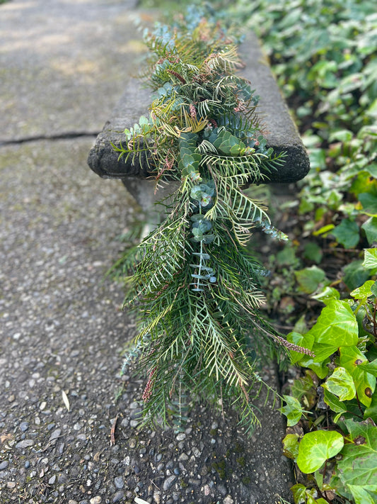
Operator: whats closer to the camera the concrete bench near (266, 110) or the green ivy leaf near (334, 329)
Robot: the green ivy leaf
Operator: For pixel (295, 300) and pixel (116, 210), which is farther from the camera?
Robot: pixel (116, 210)
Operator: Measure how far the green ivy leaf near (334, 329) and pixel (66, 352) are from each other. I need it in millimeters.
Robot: 498 mm
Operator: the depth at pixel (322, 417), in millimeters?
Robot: 879 mm
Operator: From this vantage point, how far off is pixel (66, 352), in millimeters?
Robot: 1006 mm
